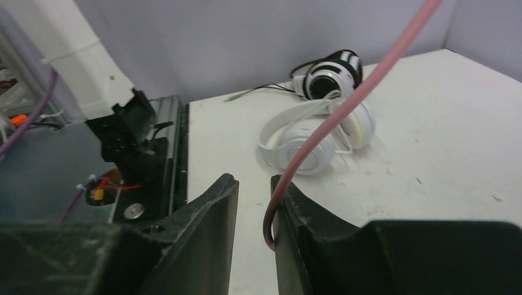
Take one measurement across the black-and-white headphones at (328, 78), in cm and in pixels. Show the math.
Real size ≈ 14.4 cm
Edge pixels: (295, 91), (361, 67)
Size in the image = sqrt((361 - 295)^2 + (91 - 67)^2) = 70 px
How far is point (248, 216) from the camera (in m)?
0.382
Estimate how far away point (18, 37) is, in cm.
52.8
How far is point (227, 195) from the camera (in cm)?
11.1
